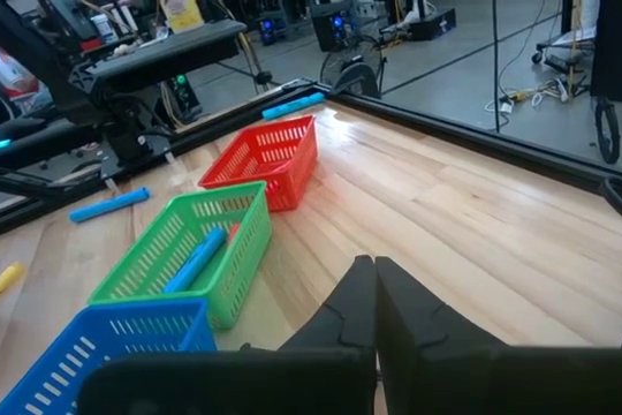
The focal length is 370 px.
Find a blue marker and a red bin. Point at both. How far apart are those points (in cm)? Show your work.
Blue marker: at (83, 213), depth: about 55.6 cm
Red bin: at (270, 155), depth: about 53.6 cm
Offset in the image plane: about 29.8 cm
Depth offset = 55.6 - 53.6 = 2.0 cm
Distance = sqrt(offset in the image plane^2 + depth offset^2) = sqrt(29.8^2 + 2.0^2) = 29.9 cm
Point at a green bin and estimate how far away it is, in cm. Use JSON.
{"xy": [198, 211], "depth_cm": 41.0}
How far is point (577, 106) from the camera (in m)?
2.21
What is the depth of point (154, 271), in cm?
35.5
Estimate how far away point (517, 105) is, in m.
2.44
